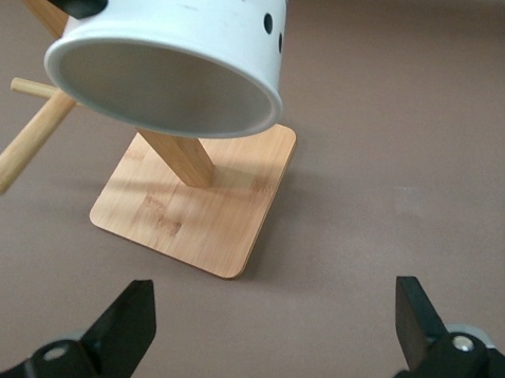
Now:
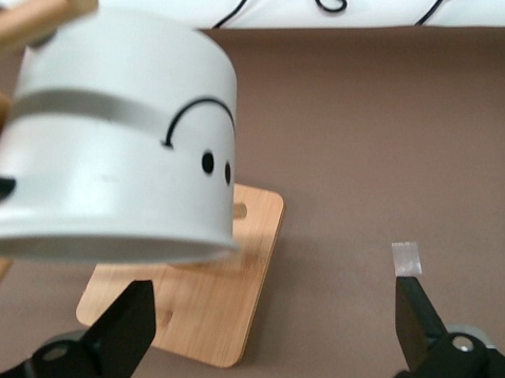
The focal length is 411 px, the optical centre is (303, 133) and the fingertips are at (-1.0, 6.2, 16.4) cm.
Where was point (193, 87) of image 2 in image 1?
out of view
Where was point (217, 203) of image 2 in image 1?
[272, 61]
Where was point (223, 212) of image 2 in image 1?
[275, 72]
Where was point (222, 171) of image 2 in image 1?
[277, 38]
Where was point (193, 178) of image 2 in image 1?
[257, 30]
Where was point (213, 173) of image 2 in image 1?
[271, 35]
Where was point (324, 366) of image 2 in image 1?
[319, 288]
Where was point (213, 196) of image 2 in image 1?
[270, 54]
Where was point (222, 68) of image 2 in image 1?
out of view
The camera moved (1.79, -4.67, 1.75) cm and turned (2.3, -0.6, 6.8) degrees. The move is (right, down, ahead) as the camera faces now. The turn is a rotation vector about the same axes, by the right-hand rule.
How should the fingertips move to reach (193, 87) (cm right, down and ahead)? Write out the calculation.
In image 1: out of view, so can't triangulate
Depth ≈ 15.4 cm
Right of the camera = (x - centre x) * depth / focal length = (193 - 303) * 15.4 / 411 = -4.1 cm
Down from the camera = (y - centre y) * depth / focal length = (87 - 133) * 15.4 / 411 = -1.7 cm
From the fingertips = (right, down, depth) - fingertips = (-4.1, -1.7, 15.4) - (-1.0, 6.2, 16.4) = (-3.1, -7.9, -1.0) cm
Between the fingers? no
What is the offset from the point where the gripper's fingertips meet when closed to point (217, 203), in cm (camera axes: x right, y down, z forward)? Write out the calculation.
In image 1: (272, 61)
Lens distortion: small
Corrected for the turn = (272, 61) rotated by (-2.3, 0.6, -6.8) degrees = (269, 82)
Shift in y = 82 - 203 = -121 px
Pixels from centre = 82 - 133 = -51 px
Depth = (focal length * move down - pixels from centre * move ahead) / shift = (411 * (-4.67) - (-51) * 1.75) / (-121) = (-1919.37 - (-89.25)) / (-121) = -1830.12 / (-121) = 15.1 cm
Right of the camera = (x - centre x) * depth / focal length = (217 - 303) * 15.1 / 411 = -3.2 cm
Down from the camera = (y - centre y) * depth / focal length = (203 - 133) * 15.1 / 411 = 2.6 cm
From the fingertips = (right, down, depth) - fingertips = (-3.2, 2.6, 15.1) - (-1.0, 6.2, 16.4) = (-2.2, -3.6, -1.3) cm
Between the fingers? no
